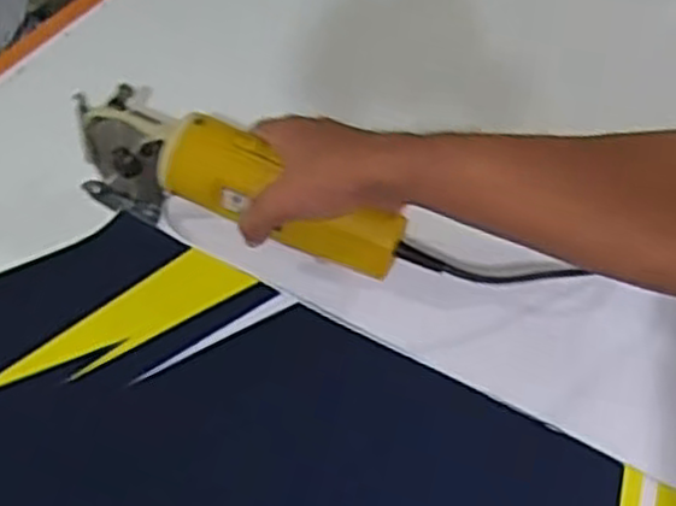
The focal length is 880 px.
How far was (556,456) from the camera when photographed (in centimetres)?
56.6

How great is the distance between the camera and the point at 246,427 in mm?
581

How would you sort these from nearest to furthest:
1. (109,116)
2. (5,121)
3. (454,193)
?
1. (454,193)
2. (109,116)
3. (5,121)

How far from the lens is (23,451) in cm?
55.6

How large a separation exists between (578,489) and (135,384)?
0.975 ft

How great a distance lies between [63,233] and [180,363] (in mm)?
141

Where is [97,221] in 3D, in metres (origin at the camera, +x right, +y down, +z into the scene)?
(-0.176, -0.023, 0.647)

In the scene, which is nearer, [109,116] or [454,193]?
[454,193]

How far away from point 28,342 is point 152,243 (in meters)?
0.109

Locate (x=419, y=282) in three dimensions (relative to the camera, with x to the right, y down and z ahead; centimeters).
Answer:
(5.9, 2.1, 63.0)

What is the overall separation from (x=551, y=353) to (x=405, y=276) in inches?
4.55

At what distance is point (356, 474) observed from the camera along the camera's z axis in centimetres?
57.4

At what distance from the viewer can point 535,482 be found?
1.850 feet

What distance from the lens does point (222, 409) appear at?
23.01 inches

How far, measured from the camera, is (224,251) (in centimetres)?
63.7

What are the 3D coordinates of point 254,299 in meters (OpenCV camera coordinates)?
(-0.058, 0.033, 0.618)

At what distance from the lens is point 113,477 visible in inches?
21.85

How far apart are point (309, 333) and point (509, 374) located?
0.455 feet

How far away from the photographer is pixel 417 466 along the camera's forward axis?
0.575 m

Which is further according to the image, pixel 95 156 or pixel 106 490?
pixel 95 156

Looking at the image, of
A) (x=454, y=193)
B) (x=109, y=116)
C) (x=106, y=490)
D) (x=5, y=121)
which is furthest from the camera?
(x=5, y=121)

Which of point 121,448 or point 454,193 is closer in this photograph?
point 454,193

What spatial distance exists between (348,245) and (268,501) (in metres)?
0.172
